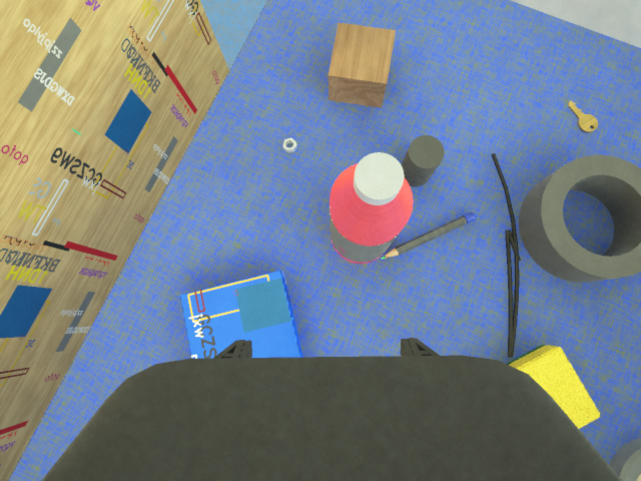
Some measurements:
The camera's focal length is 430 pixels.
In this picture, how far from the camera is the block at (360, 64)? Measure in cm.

Somewhere near 41.9 cm.

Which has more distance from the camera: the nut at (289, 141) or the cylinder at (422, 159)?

It would be the nut.

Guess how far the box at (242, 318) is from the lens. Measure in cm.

The depth is 39.8 cm.

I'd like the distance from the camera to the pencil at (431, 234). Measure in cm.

It's roughly 42.7 cm from the lens.

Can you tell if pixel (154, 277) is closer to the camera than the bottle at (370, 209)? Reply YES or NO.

NO.

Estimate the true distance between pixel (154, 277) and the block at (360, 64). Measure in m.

Somewhere around 0.298 m.

